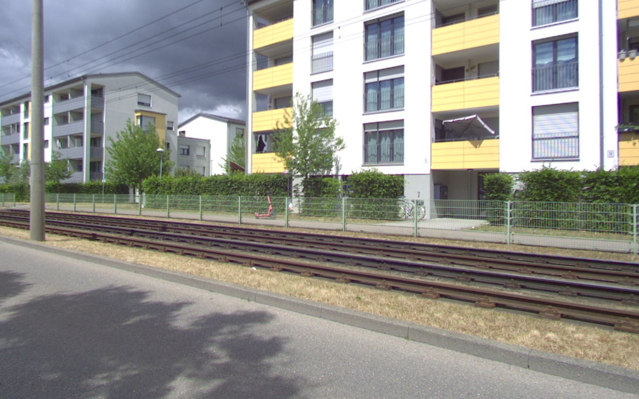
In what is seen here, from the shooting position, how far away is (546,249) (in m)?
11.4

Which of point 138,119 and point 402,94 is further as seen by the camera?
point 138,119

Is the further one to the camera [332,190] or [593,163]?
[332,190]

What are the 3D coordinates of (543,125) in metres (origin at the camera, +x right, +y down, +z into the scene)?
(9.26, -3.03, 18.72)

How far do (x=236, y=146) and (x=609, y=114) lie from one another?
156 feet

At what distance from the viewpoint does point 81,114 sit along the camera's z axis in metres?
46.3

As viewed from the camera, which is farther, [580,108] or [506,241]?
[580,108]

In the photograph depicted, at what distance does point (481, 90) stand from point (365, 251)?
502 inches

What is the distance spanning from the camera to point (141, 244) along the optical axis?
11.2 metres

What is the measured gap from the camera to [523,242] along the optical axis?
1302 cm

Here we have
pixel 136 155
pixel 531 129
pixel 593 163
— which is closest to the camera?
pixel 593 163

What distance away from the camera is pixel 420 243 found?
12878mm

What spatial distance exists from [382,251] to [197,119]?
178 feet

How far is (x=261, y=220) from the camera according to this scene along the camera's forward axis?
19.6 m

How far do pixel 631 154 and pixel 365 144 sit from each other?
1121 centimetres

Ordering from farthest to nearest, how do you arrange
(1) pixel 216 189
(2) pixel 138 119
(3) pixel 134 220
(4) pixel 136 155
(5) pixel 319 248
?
1. (2) pixel 138 119
2. (4) pixel 136 155
3. (1) pixel 216 189
4. (3) pixel 134 220
5. (5) pixel 319 248

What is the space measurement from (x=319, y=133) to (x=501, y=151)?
347 inches

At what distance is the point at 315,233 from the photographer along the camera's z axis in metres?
15.2

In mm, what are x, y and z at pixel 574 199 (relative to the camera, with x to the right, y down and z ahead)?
(8587, -36, 15480)

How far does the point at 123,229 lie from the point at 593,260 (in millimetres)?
15786

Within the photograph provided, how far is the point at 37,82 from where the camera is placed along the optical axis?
423 inches

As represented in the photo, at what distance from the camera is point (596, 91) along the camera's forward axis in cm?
1750

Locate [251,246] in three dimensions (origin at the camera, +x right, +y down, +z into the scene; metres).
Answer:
(-2.07, 1.36, 12.77)
